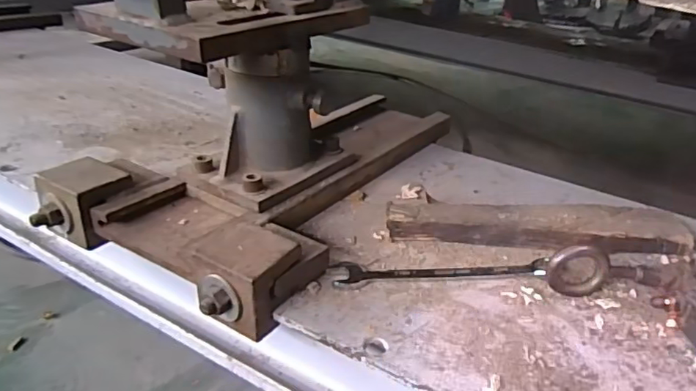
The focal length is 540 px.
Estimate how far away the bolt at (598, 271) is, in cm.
58.2
